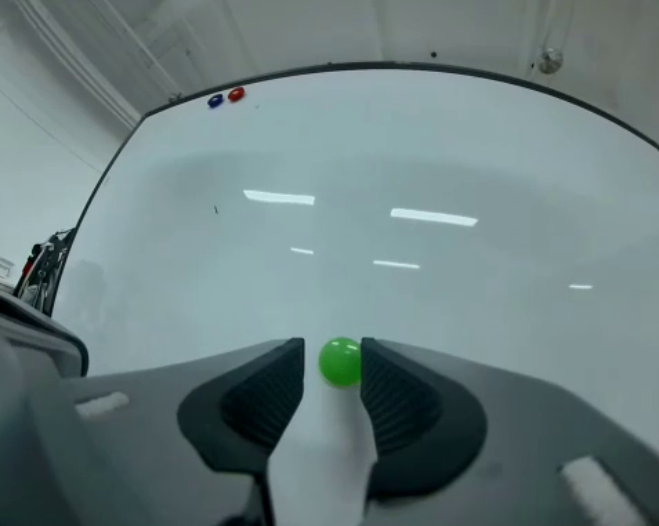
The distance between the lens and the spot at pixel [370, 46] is 1.30 m.
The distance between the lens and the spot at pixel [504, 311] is 0.12 m.
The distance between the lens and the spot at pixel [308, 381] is 0.13 m.
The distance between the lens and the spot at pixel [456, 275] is 0.13 m.
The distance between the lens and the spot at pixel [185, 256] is 0.18 m.
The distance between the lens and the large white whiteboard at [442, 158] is 0.16 m.
